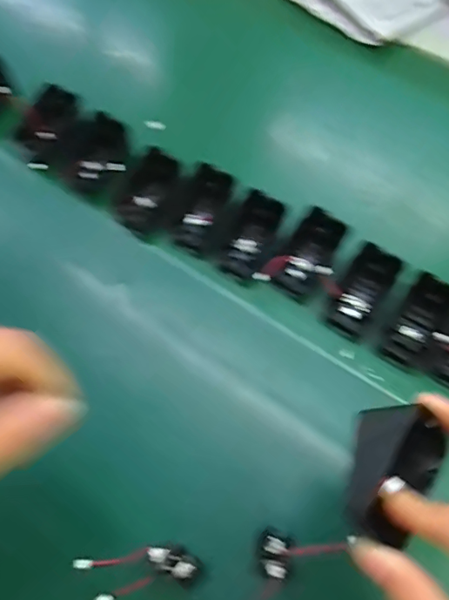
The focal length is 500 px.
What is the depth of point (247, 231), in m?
0.421
